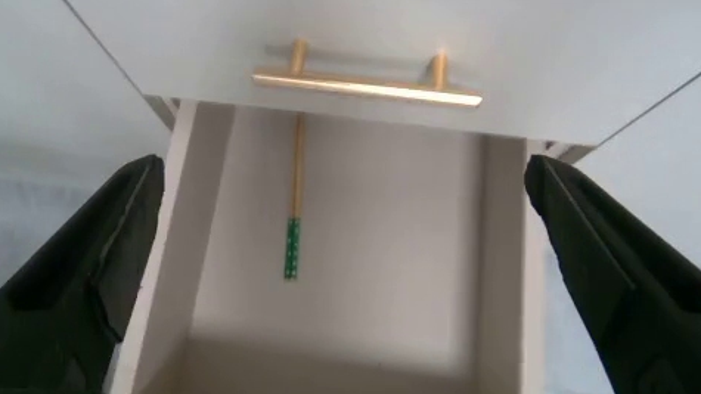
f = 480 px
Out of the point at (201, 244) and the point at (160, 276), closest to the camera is the point at (160, 276).
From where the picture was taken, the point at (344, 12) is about 27.3 cm away.
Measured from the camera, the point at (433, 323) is 53.8 cm away.
